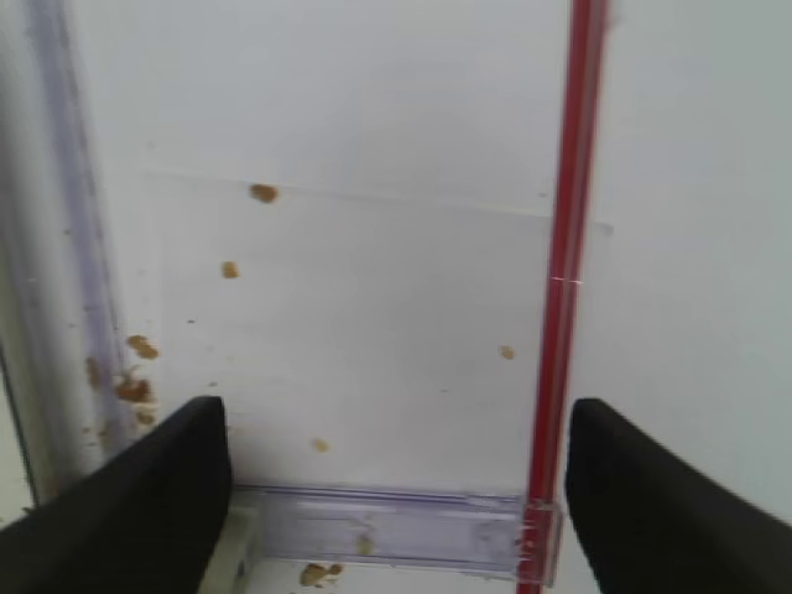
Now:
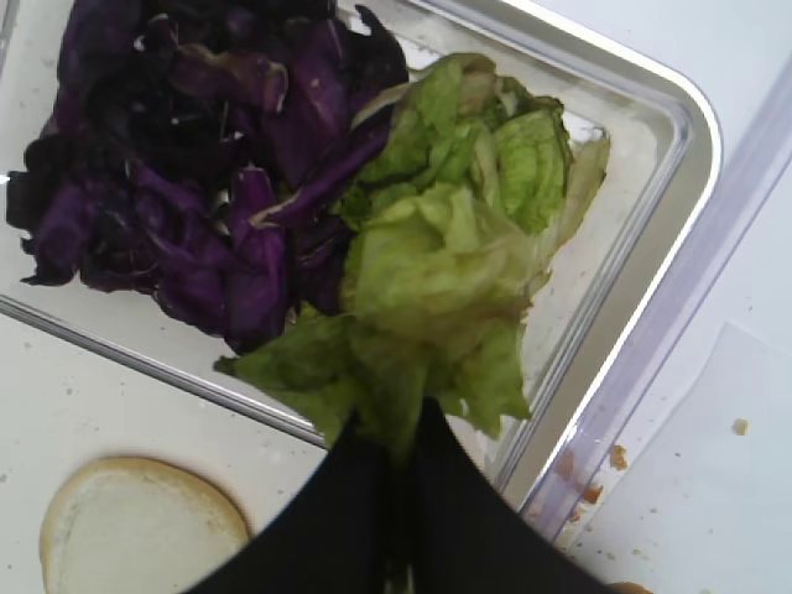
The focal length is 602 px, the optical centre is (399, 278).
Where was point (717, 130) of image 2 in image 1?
out of view
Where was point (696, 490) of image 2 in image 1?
[232, 348]
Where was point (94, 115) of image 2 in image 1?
out of view
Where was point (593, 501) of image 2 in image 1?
[145, 397]
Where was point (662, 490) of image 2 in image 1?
[202, 361]
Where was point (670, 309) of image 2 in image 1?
[80, 180]
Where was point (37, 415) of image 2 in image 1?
out of view
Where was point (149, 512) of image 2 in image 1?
out of view
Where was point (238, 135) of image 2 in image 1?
out of view
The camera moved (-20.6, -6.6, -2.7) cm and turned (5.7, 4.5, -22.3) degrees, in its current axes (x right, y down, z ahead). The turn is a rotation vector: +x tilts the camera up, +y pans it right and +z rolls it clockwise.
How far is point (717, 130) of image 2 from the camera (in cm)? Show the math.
In image 1: out of view, so can't triangulate
Depth by eye ≈ 20.7 cm
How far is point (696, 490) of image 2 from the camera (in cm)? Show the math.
In image 1: (232, 348)
Lens distortion: small
Corrected for the turn = (232, 348) rotated by (-5.7, -4.5, 22.3) degrees = (152, 330)
Disparity in x = 152 - 696 = -544 px
Pixels from centre = 152 - 399 = -247 px
Depth = (focal length · move right - pixels from centre · move ahead) / disparity = (602 · (-20.6) - (-247) · (-2.7)) / (-544) = (-12401.2 - 666.9) / (-544) = -13068.1 / (-544) = 24.0 cm
